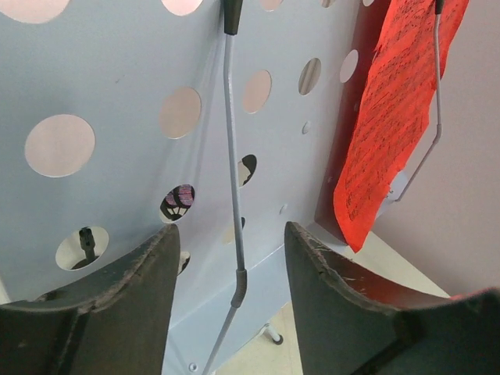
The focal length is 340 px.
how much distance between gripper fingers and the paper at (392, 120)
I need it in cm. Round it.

23

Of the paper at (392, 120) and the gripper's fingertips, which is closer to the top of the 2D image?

the paper at (392, 120)

